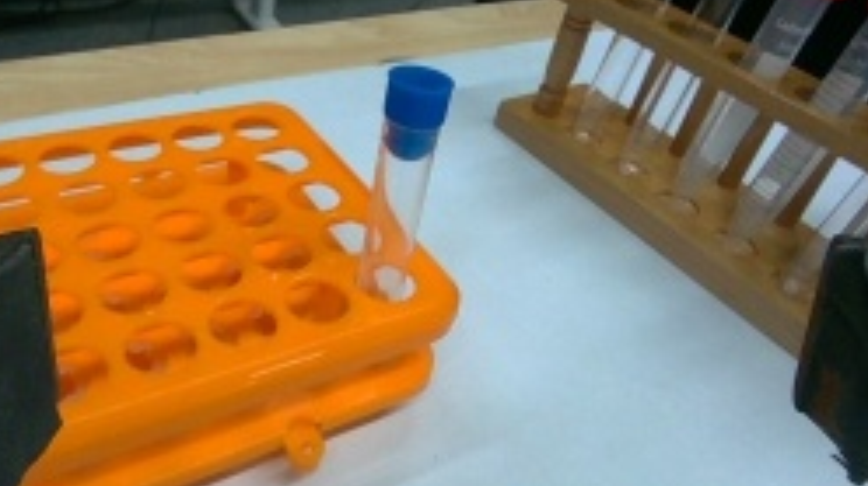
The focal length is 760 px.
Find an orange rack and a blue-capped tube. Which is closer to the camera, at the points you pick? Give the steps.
Orange rack: at (138, 249), depth: about 21.8 cm
Blue-capped tube: at (404, 176), depth: about 19.6 cm
Depths: 19.6 < 21.8
Closer: blue-capped tube
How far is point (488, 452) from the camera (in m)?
0.239
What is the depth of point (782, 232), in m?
0.337
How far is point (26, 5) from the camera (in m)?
1.808
